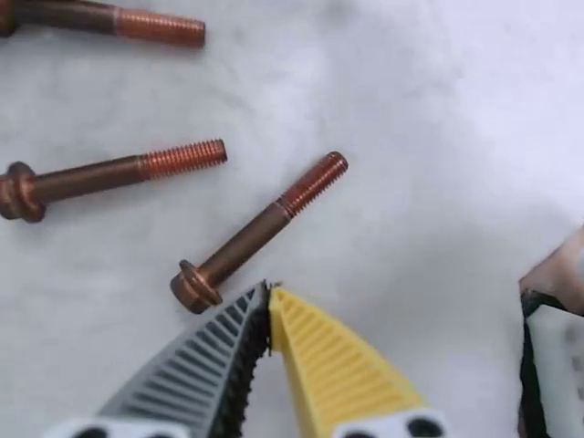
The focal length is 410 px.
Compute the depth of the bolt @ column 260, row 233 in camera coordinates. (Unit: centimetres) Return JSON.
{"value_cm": 14.6}
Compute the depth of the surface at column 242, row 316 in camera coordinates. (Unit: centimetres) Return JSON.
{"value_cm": 10.8}
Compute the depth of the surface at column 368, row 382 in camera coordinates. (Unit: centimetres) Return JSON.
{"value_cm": 8.5}
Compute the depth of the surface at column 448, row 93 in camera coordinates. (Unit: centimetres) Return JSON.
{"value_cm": 15.9}
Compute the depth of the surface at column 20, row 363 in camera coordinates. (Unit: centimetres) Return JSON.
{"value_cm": 14.6}
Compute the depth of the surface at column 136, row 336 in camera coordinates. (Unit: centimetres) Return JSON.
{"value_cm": 14.9}
